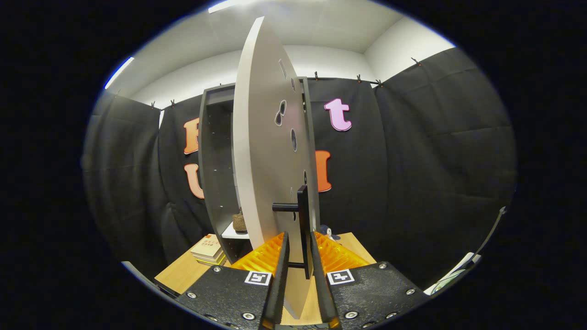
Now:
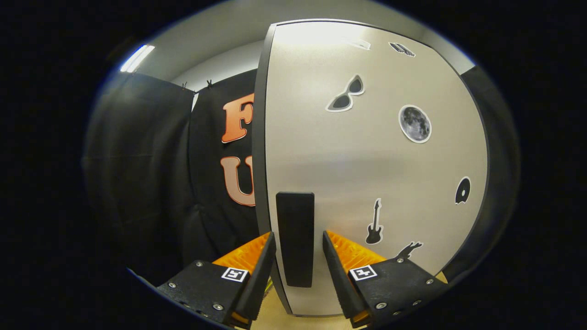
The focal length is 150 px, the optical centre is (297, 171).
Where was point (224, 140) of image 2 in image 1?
[185, 152]
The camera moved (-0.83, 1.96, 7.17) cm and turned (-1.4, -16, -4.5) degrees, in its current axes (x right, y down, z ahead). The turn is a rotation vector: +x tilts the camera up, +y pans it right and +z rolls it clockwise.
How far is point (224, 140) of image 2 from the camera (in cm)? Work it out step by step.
Same point in image 1: (185, 152)
Lens distortion: too large to triangulate
Depth ≈ 72.0 cm
